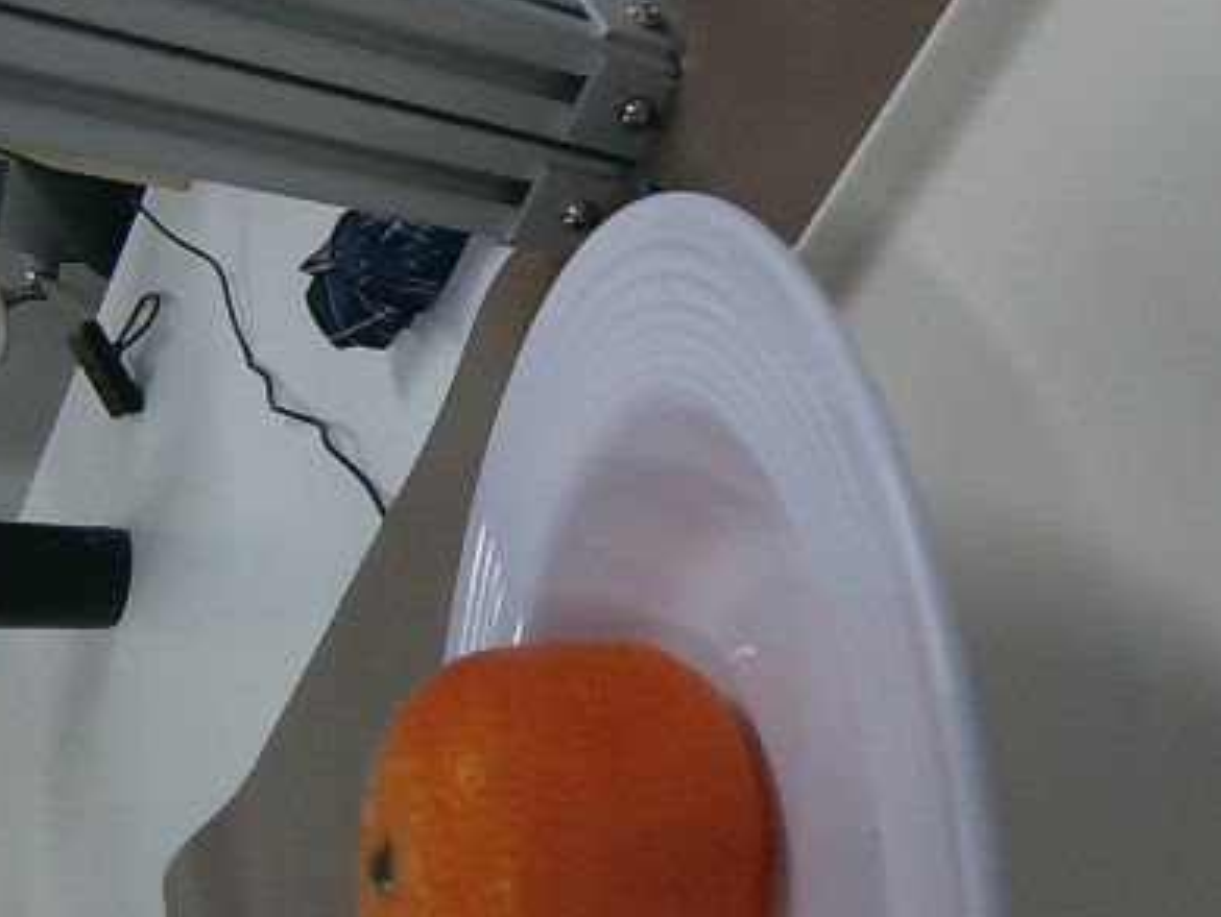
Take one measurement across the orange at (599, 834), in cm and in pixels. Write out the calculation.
True size ≈ 5.7 cm
Edge pixels: (361, 834), (771, 834)
Size in the image = 771 - 361 = 410 px
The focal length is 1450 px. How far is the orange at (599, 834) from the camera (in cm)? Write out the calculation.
Distance from the camera = focal length * true size / size in the image = 1450 * 5.7 / 410 = 20.2 cm
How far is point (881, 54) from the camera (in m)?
0.31
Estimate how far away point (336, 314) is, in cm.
69.4
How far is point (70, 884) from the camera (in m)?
1.02
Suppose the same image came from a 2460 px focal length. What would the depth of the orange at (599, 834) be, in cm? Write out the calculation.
Distance from the camera = focal length * true size / size in the image = 2460 * 5.7 / 410 = 34.2 cm
